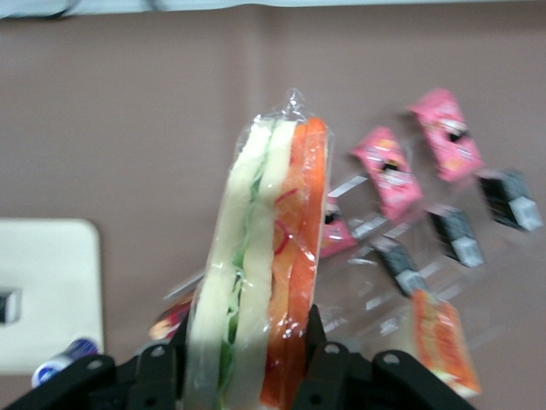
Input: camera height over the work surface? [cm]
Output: 54 cm
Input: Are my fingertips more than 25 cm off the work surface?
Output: yes
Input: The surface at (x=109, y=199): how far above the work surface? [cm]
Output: 0 cm
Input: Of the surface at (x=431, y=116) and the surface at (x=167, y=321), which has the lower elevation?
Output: the surface at (x=431, y=116)
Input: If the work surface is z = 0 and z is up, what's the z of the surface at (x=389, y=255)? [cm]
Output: 15 cm
